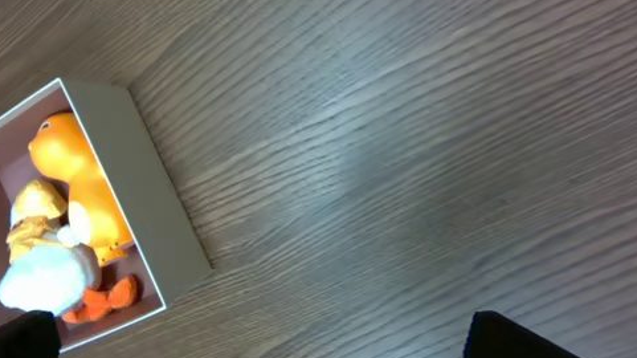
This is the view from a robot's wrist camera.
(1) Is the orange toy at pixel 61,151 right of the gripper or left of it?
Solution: left
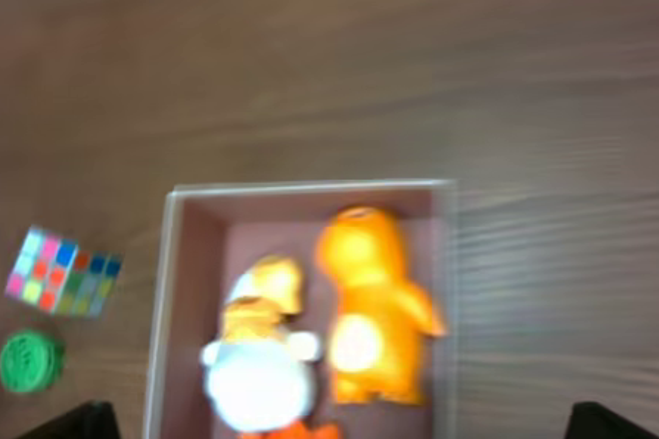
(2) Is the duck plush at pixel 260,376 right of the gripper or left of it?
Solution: left
